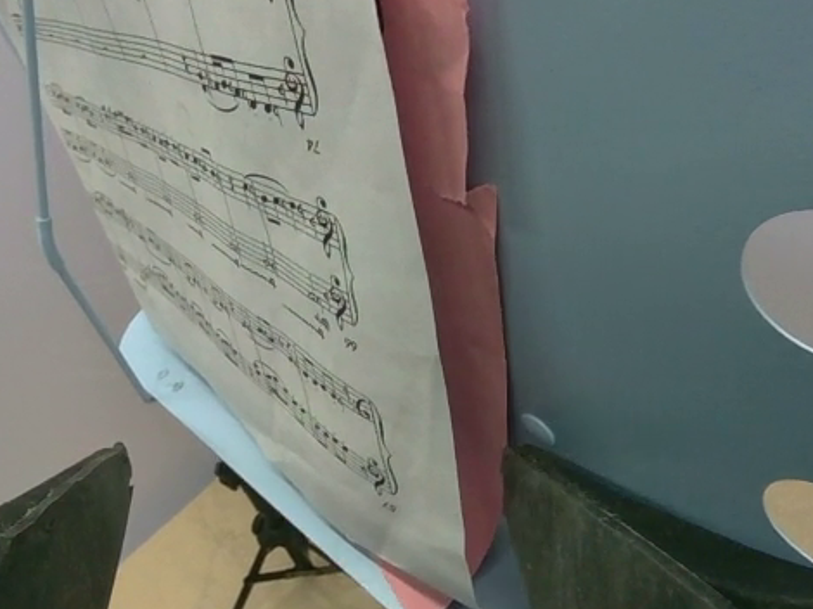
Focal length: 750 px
Which way, right or left in the camera's view, would the pink page seen at 457,255 move if kicked on the side turned away from the white page seen at 218,97?
a. left
b. right
a
If this shot were printed on clear film and looked at from the front, would the pink page seen at 457,255 appear on the left or right of the white page seen at 218,97?
a. left
b. right
b
